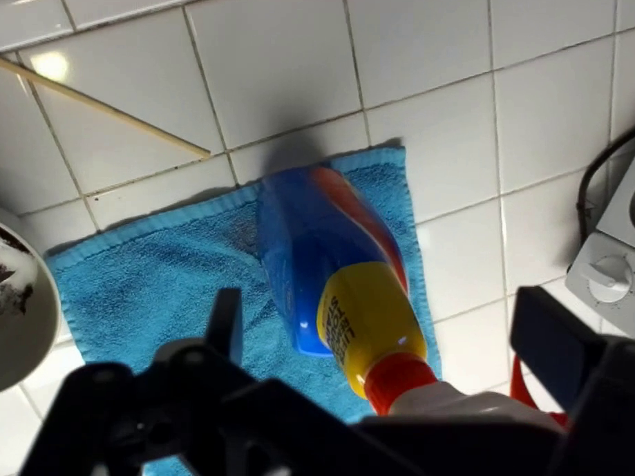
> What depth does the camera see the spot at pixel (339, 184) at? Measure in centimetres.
roughly 34.8 cm
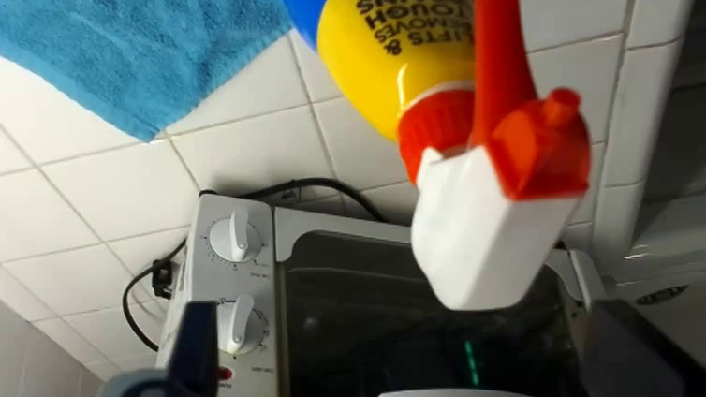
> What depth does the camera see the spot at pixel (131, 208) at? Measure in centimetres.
roughly 56.7 cm
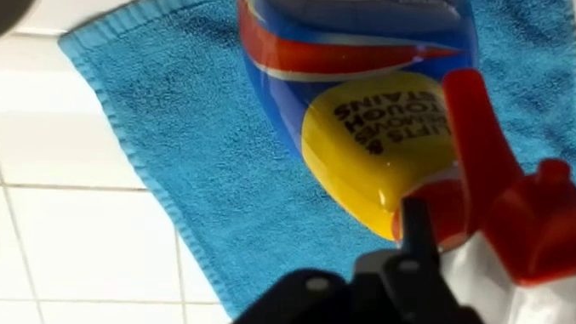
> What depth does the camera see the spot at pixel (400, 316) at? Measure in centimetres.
roughly 10.6 cm
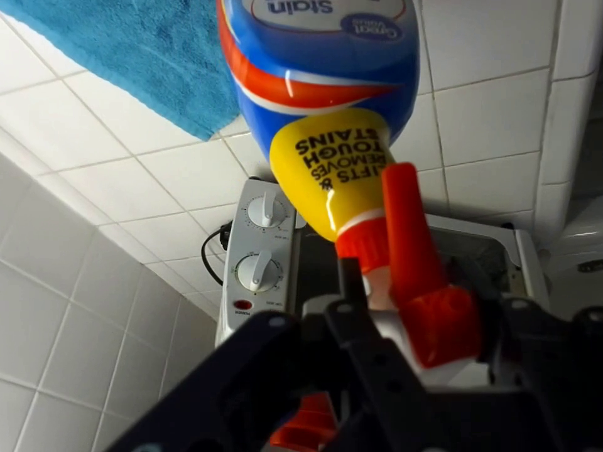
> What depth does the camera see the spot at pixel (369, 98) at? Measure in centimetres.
roughly 19.2 cm
